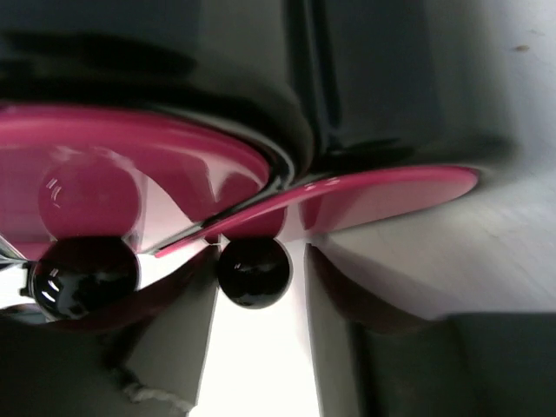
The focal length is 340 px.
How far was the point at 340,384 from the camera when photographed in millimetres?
78

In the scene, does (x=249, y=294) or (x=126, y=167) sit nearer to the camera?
(x=126, y=167)

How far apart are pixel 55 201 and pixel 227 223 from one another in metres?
0.046

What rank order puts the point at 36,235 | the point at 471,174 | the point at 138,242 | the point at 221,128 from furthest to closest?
the point at 138,242 > the point at 36,235 > the point at 471,174 > the point at 221,128

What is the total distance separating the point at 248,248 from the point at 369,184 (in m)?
0.065

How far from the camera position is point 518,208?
8.8 cm

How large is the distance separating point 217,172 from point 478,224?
7.6 cm

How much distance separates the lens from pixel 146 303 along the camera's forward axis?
0.268 ft

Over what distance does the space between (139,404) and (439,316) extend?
0.286ft

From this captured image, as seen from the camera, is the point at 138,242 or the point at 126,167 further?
the point at 138,242

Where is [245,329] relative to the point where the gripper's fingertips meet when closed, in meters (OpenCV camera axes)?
(-0.015, 0.058, 0.069)

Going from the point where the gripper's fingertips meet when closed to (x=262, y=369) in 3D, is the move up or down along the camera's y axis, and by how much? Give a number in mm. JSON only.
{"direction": "down", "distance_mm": 75}

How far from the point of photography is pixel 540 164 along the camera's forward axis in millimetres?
84

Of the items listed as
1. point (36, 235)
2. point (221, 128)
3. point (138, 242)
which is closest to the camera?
point (221, 128)

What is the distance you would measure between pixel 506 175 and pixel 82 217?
11.6 centimetres

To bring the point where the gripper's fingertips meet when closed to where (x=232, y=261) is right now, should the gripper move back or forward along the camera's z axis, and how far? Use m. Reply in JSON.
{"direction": "back", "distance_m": 0.018}

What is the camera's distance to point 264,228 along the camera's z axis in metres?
0.125

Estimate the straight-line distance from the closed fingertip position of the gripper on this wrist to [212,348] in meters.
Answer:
0.154

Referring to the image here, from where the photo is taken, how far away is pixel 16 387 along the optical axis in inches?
1.48

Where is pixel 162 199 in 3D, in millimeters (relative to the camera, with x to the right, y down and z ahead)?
(-28, -4, 83)

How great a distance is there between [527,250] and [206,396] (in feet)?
0.872

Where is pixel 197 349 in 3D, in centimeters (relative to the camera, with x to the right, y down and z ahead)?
(-2.5, 4.3, 10.6)

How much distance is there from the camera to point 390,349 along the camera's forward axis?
46mm

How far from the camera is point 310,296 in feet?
0.450

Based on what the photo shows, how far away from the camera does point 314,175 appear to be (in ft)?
0.260

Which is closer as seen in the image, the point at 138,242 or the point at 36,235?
the point at 36,235

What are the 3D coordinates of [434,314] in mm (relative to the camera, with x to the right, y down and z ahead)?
(50, 32, 107)
